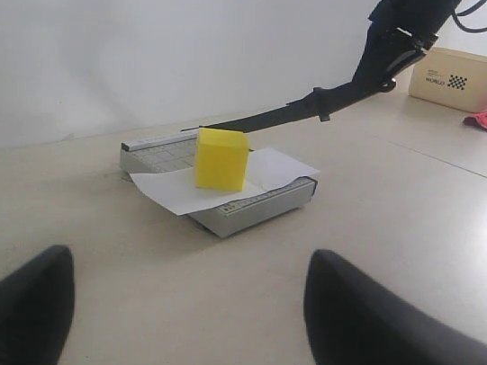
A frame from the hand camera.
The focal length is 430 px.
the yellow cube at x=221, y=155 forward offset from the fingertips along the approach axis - 40.6 centimeters
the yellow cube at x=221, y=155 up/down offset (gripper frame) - down: 8.9 centimeters
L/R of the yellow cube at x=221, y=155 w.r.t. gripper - right
